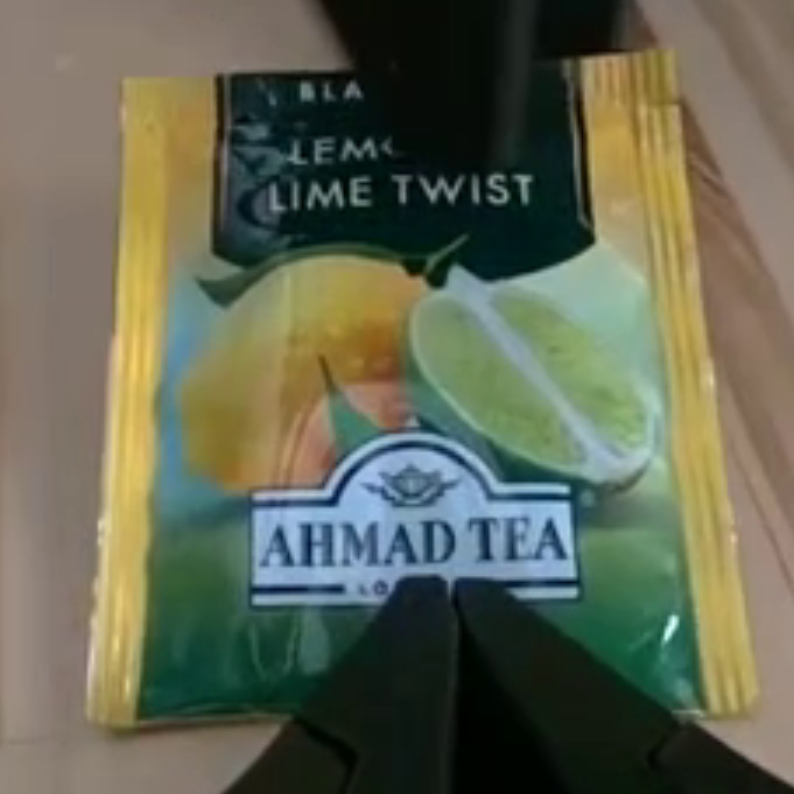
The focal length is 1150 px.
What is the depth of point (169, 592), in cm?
10.6
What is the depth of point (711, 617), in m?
0.104
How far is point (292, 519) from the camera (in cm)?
11.0
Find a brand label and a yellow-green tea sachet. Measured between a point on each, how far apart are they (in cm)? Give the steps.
Brand label: pixel (410, 512), depth ≈ 10.9 cm
Yellow-green tea sachet: pixel (417, 376), depth ≈ 11.6 cm
Difference across the image ≈ 1.3 cm
Depth difference = 11.6 − 10.9 = 0.7 cm
Distance = √(difference across the image² + depth difference²) = √(1.3² + 0.7²) = 1.5 cm
